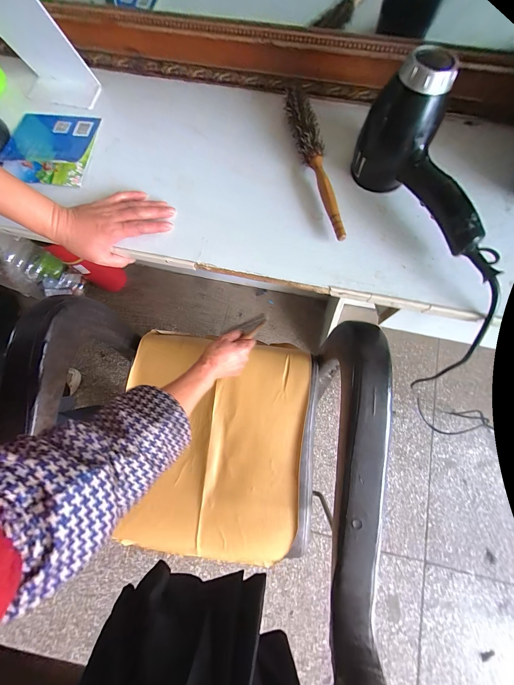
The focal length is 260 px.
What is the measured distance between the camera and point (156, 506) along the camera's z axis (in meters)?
0.553

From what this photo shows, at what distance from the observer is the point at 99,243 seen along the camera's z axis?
13.85 inches

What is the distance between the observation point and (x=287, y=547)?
521 millimetres

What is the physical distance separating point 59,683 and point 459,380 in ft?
4.426

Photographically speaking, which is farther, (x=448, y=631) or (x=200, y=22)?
(x=448, y=631)

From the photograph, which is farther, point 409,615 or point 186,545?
point 409,615

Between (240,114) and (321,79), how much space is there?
13.6cm

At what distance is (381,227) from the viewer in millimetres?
367

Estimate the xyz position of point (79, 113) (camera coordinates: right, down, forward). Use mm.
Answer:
(-296, -383, 427)

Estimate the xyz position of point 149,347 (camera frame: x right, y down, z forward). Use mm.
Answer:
(-282, 14, 673)

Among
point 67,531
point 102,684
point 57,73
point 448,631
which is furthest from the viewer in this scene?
point 448,631

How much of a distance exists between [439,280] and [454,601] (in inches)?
47.48

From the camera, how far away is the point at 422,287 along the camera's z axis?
1.140 ft

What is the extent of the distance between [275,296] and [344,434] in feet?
2.660

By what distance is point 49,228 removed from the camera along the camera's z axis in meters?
0.335

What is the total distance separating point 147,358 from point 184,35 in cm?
60.9

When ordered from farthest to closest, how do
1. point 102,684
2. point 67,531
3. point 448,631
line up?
point 448,631 > point 102,684 > point 67,531

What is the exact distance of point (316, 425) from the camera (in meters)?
1.014

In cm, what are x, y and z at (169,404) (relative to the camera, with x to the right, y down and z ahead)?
(-10.5, 7.4, 30.8)

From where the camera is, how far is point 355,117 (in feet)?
1.372

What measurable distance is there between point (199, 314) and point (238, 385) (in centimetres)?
59.2

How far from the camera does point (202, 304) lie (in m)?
1.123

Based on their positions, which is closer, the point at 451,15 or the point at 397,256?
the point at 397,256
